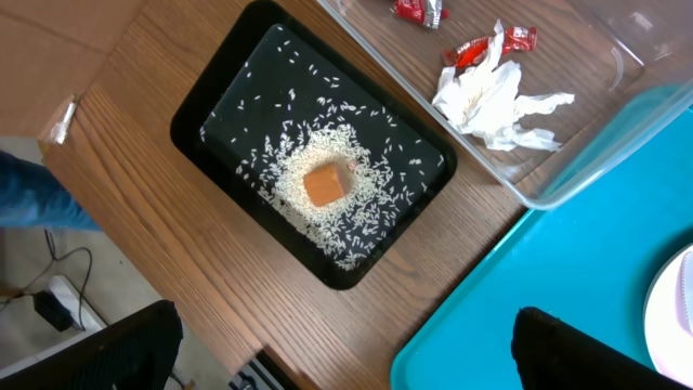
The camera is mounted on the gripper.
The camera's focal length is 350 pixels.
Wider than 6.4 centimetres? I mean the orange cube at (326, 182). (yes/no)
no
